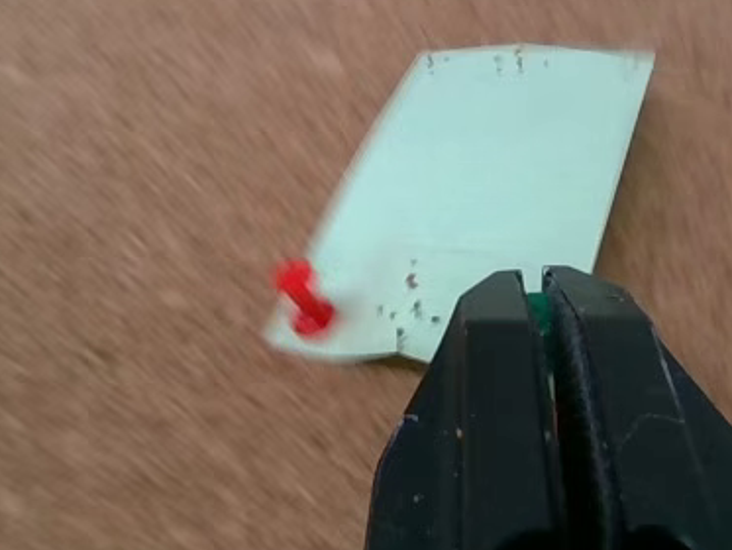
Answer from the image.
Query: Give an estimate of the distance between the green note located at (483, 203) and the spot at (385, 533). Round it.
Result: That's roughly 8 cm.
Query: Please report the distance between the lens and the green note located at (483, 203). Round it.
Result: Close to 13 cm.
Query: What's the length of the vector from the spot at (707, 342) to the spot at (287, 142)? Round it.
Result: Roughly 9 cm in a straight line.
